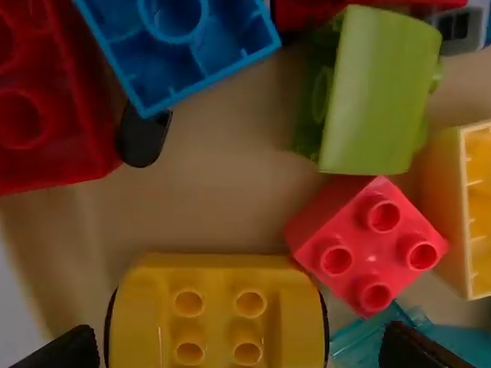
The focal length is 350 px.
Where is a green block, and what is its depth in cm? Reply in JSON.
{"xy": [378, 99], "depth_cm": 7.7}
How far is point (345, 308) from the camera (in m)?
0.123
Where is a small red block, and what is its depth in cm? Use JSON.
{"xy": [365, 244], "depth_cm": 9.4}
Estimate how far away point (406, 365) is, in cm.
8.1
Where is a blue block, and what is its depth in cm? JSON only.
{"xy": [188, 53], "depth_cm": 7.3}
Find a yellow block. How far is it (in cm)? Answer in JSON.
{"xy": [486, 214], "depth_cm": 9.5}
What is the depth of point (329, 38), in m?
0.080
